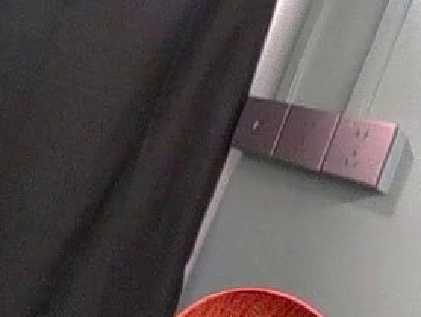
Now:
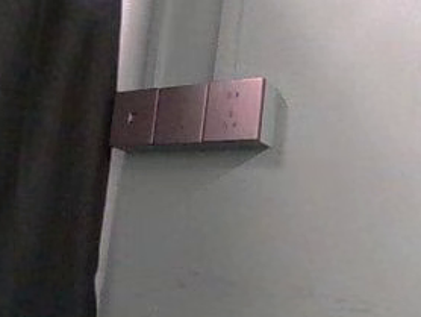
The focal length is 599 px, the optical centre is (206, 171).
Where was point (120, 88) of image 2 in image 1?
[253, 92]
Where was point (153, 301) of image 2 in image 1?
hidden
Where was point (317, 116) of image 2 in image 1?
out of view
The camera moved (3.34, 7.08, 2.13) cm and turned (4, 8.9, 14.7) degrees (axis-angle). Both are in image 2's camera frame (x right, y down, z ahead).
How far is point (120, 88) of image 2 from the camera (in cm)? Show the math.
Match in image 1: (253, 92)
Lens distortion: small
With the camera's turn undone = (253, 92) rotated by (-4, -8.9, -14.7) degrees = (145, 136)
Shift in y = 136 - 88 = 48 px
Pixels from centre = 136 - 171 = -35 px
Depth = (focal length * move down - pixels from centre * move ahead) / shift = (599 * 7.08 - (-35) * 2.13) / 48 = (4240.92 - (-74.55)) / 48 = 4315.47 / 48 = 89.9 cm
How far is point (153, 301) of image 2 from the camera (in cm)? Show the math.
Match in image 1: hidden, so can't triangulate
Depth by eye: about 83.0 cm
